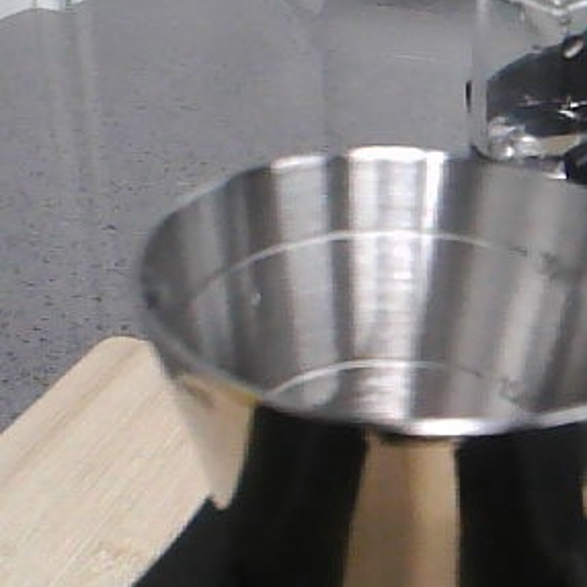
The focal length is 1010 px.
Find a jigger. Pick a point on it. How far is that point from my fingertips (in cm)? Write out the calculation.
Where the fingertips would meet: pixel (391, 539), depth ≈ 11.6 cm
Jigger: pixel (415, 343), depth ≈ 10.8 cm
Ahead = object depth - fingertip depth = 10.8 - 11.6 = -0.8 cm
Right of the fingertips ≈ 0.3 cm
Down from the fingertips ≈ -2.3 cm
Total distance = √(ahead² + right² + down²) = √((-0.8)² + 0.3² + (-2.3)²) = 2.5 cm
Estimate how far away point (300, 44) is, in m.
0.794
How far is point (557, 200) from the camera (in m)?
0.097
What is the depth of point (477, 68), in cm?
17.1
